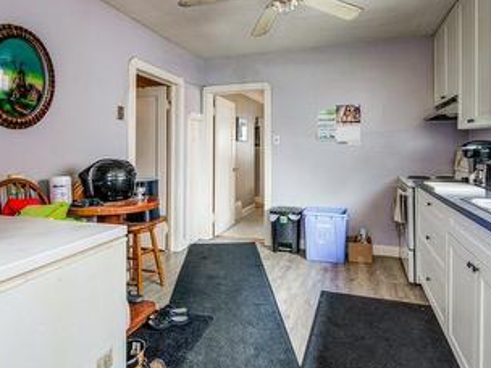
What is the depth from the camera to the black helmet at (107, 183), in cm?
199.3
